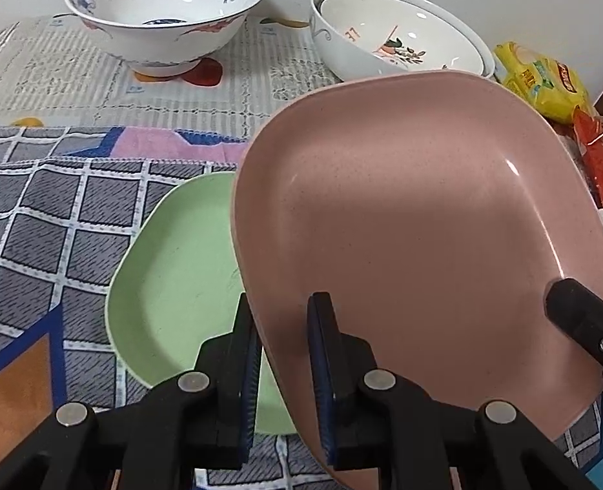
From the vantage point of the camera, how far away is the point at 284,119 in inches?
5.13

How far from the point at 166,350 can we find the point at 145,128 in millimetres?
165

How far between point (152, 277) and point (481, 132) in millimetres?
190

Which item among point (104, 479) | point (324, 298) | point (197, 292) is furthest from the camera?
point (197, 292)

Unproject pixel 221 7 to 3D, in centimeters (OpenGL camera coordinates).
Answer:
(-7.9, 23.7, -34.2)

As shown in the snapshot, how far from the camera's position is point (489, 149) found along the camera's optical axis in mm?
159

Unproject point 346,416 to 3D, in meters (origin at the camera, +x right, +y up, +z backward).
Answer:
(0.009, -0.035, -0.075)

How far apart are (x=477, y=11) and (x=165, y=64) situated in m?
0.415

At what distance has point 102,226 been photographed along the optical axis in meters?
0.229

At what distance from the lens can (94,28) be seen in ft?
0.792

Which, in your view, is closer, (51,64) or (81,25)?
(51,64)

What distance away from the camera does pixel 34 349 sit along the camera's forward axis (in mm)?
174

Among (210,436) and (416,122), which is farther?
(416,122)

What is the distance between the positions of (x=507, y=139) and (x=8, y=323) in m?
0.268

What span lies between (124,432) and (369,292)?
9.4 centimetres

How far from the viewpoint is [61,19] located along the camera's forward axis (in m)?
0.338

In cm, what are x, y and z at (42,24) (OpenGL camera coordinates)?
(-29.4, 24.3, -32.9)

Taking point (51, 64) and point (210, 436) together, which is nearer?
point (210, 436)

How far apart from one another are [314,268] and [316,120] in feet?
0.174

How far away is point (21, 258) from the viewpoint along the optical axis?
19.3cm

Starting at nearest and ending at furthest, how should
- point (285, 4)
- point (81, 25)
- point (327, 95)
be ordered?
point (327, 95) < point (81, 25) < point (285, 4)

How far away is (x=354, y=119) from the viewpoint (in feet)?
0.479

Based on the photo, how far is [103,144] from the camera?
25.2 cm
